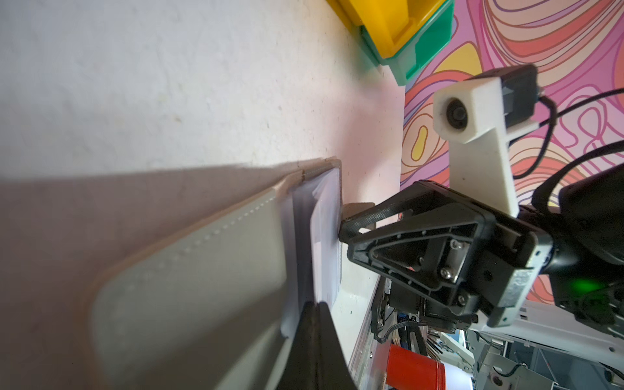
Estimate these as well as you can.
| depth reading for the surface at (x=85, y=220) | 4.5 cm. |
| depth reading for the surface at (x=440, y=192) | 16.7 cm. |
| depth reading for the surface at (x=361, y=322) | 30.3 cm. |
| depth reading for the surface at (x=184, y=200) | 6.2 cm. |
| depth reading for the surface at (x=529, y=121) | 13.4 cm. |
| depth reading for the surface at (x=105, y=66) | 4.4 cm. |
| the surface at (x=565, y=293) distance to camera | 18.8 cm. |
